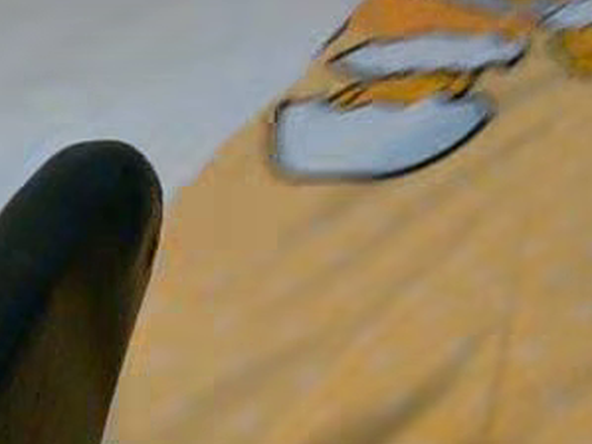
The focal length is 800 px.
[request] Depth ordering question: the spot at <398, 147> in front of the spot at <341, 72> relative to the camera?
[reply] yes
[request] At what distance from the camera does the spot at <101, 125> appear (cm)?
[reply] about 55.0 cm
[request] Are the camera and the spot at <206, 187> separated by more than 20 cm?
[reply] yes
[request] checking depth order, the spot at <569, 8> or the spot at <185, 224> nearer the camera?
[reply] the spot at <185, 224>
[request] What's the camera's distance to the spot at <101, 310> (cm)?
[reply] about 8.7 cm
